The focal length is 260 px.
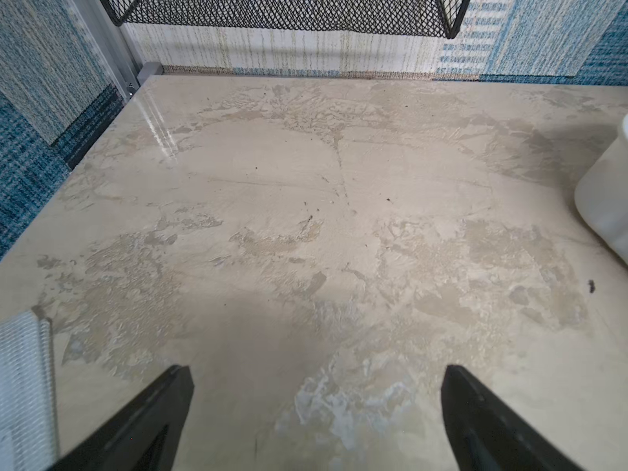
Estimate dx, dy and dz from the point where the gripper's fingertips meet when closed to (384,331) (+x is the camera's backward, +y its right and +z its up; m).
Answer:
(-0.065, 0.041, -0.007)

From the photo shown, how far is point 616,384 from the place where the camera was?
0.148 metres

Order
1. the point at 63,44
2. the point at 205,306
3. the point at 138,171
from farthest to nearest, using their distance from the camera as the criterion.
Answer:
the point at 63,44 → the point at 138,171 → the point at 205,306

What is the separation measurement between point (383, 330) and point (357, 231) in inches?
2.80

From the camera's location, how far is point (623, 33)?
1.047 feet

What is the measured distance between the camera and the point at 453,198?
0.221 meters

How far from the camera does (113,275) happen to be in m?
0.185

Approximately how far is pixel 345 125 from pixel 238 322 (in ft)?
0.692

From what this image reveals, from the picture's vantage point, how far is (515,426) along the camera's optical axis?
6.7cm

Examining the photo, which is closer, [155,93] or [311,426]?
[311,426]

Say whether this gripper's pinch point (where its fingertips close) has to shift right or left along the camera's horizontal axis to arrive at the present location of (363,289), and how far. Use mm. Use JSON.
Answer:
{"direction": "right", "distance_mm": 31}

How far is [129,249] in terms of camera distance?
19.7cm

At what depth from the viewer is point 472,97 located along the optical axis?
0.306m

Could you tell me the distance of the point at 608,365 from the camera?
153 mm

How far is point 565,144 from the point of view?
258 millimetres

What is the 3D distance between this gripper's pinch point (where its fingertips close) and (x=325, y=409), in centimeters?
5.9

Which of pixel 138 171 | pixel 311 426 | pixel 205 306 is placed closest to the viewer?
pixel 311 426

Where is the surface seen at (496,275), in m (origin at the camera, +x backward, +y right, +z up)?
(-0.182, 0.127, -0.026)

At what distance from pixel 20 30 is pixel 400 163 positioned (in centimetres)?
39.5

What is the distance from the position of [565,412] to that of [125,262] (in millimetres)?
282

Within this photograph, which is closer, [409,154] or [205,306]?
[205,306]

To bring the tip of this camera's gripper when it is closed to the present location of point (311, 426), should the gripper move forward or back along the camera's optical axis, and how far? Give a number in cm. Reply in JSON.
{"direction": "forward", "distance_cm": 4.2}

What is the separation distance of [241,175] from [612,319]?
28.7 centimetres

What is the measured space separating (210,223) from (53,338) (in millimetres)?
112

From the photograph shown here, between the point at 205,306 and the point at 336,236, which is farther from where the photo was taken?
the point at 336,236

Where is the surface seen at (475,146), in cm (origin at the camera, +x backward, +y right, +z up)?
(-25.7, 16.1, 8.3)

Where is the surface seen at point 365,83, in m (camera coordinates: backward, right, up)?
(-0.325, 0.065, 0.179)
